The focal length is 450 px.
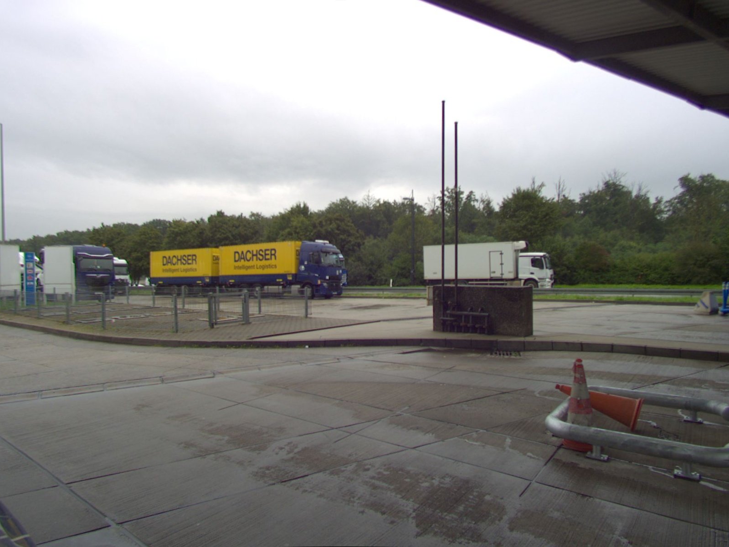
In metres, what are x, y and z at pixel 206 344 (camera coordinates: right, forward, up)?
(-3.42, 9.67, -1.50)

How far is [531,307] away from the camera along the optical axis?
9.91 metres

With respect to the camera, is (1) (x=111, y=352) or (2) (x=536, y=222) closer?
(1) (x=111, y=352)

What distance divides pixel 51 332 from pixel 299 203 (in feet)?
151

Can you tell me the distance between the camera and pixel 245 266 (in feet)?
111

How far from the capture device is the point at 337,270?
31.6m

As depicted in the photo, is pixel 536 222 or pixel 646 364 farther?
pixel 536 222

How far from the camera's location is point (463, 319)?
1049 centimetres

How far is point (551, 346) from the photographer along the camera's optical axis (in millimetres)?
9014

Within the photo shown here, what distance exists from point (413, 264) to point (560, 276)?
13.1 meters

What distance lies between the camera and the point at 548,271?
35.0 metres

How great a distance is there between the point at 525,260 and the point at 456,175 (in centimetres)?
2738

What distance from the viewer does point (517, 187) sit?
150 feet

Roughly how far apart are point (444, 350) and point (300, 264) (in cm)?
2279

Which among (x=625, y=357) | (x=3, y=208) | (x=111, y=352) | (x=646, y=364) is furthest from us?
(x=3, y=208)

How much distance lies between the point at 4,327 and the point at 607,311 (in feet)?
73.0

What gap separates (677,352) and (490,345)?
123 inches

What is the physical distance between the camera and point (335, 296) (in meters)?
31.2

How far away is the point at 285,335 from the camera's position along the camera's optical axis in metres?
10.5

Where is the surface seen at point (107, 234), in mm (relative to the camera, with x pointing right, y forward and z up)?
(-42128, 72587, 6261)

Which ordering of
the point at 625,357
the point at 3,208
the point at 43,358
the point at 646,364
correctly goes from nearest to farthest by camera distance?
the point at 646,364 < the point at 625,357 < the point at 43,358 < the point at 3,208

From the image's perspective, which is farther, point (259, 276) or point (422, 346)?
point (259, 276)

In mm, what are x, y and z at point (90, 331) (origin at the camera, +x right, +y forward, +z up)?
(-7272, 11725, -1490)
